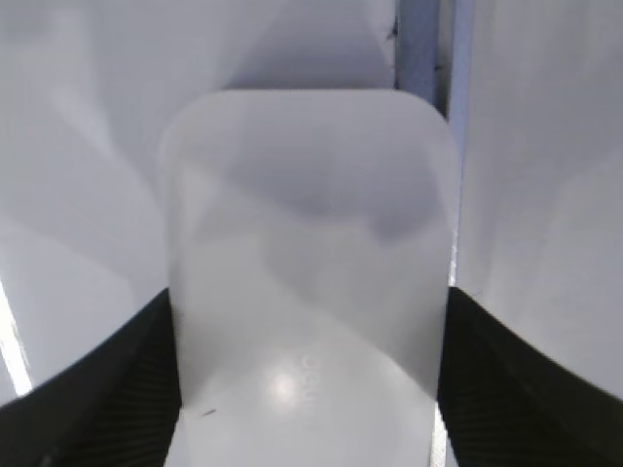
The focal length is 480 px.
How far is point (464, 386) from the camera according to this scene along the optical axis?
3.77 inches

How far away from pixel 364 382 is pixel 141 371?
5.1cm

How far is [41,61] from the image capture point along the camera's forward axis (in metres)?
0.119

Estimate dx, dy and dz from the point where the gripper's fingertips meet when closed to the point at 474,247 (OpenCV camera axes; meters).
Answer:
(0.053, -0.015, 0.032)

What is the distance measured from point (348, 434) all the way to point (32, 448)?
0.075m

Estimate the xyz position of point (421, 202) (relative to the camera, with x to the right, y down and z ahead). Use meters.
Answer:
(0.022, -0.003, 0.100)

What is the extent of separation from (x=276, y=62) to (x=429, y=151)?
0.152 feet

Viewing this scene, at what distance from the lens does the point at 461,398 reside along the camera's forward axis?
0.098 metres

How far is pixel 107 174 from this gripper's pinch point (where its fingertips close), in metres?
0.067

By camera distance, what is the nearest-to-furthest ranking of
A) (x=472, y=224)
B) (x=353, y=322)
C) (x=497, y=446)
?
(x=497, y=446) → (x=353, y=322) → (x=472, y=224)

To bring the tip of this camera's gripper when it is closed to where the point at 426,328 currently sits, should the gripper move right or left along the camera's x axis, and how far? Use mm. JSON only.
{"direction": "right", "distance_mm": 27}

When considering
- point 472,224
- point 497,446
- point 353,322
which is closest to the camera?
point 497,446

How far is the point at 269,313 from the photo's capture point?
105 mm

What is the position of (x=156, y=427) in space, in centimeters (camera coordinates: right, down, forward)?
(-3.1, 4.1, 9.4)

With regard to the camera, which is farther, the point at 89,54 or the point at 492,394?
the point at 89,54

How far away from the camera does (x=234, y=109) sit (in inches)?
3.73

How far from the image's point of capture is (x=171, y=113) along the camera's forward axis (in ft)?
0.408

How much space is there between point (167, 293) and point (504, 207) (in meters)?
0.103

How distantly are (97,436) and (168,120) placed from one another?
0.264 feet

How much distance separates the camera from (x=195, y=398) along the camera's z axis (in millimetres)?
111

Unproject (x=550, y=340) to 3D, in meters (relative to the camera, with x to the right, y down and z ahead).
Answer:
(0.084, 0.044, 0.171)

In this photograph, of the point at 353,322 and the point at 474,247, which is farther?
the point at 474,247

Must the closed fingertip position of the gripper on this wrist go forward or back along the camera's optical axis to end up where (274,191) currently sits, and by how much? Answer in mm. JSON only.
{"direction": "back", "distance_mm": 23}

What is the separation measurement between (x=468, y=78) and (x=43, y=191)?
12.0 cm

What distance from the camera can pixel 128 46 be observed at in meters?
0.119

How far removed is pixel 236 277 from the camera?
0.337 ft
